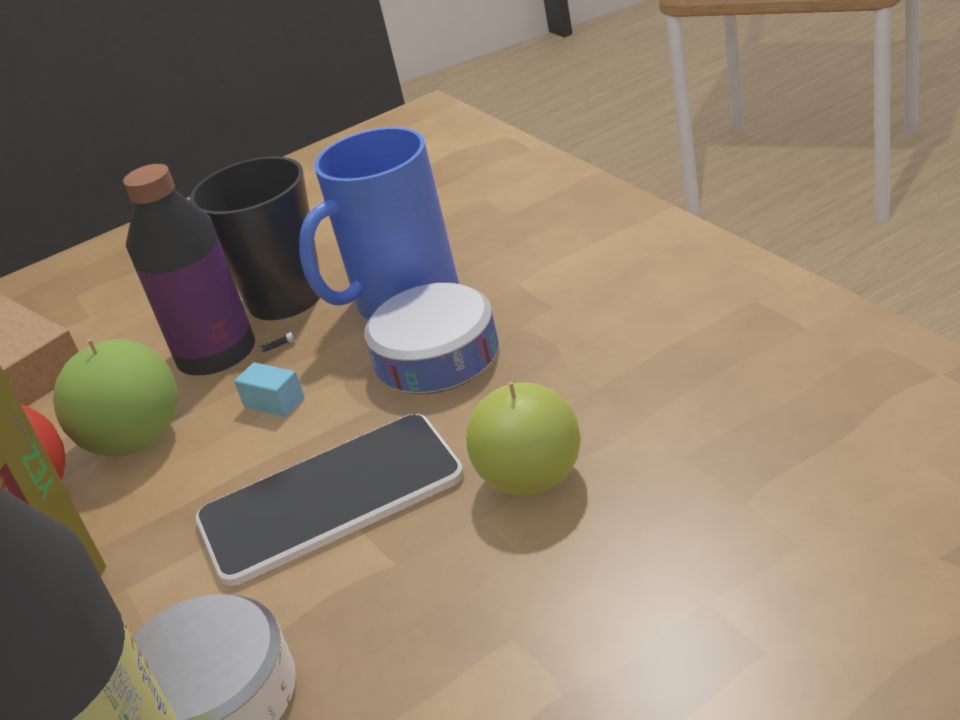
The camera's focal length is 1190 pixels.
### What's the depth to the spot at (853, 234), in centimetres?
approximately 231.3 cm

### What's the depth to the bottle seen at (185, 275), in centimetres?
approximately 79.1 cm

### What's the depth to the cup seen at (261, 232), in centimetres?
approximately 82.5 cm

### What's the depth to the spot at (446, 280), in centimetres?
approximately 84.3 cm

